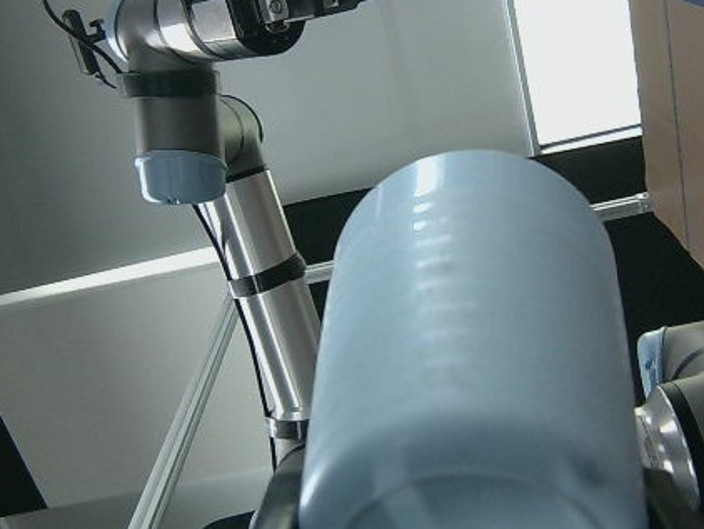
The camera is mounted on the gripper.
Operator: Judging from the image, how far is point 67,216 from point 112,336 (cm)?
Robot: 48.0 cm
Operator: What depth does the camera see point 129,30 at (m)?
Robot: 0.648 m
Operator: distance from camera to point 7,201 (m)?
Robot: 2.886 m
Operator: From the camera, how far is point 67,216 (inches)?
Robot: 113.8 in
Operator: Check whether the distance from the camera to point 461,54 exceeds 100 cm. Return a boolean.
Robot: true
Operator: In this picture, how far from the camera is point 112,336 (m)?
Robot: 3.009 m
